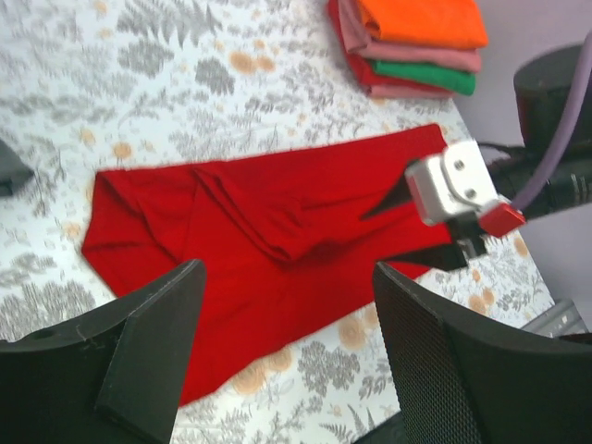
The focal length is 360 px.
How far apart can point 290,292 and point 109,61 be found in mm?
352

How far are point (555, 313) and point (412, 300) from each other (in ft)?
2.50

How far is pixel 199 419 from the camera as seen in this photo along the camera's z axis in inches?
13.38

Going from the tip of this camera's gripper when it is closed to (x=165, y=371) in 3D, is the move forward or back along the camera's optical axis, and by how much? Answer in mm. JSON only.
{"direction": "back", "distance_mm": 44}

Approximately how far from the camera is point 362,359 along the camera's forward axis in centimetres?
44.7

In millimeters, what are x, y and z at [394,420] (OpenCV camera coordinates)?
(129, 237, 438)

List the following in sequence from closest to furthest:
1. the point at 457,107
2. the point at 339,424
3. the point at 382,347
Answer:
the point at 339,424, the point at 382,347, the point at 457,107

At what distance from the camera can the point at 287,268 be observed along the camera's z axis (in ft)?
1.42

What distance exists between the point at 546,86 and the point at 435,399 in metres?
0.24

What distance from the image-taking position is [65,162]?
1.205 feet

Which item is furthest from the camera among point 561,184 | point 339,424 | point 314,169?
point 314,169

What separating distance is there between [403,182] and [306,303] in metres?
0.19

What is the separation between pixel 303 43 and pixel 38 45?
1.287 feet

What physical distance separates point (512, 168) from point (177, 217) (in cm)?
31.8

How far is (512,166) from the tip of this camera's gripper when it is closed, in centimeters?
23.2

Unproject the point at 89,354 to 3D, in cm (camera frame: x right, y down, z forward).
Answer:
(-3.7, 2.4, 6.6)

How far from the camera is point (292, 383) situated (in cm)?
39.5

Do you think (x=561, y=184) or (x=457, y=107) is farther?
(x=457, y=107)

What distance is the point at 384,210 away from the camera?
0.36m

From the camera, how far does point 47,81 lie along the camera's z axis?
0.39 meters

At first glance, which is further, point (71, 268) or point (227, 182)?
point (227, 182)

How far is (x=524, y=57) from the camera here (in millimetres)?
699

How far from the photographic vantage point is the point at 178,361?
0.12 m

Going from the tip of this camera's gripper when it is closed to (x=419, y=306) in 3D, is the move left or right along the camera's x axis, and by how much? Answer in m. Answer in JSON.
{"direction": "right", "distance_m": 0.036}

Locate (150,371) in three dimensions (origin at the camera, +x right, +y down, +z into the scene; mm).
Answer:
(-36, 38, 94)

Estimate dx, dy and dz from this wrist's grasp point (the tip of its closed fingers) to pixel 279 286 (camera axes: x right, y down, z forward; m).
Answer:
(-0.009, 0.052, 0.271)

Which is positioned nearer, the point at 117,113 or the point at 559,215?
the point at 117,113
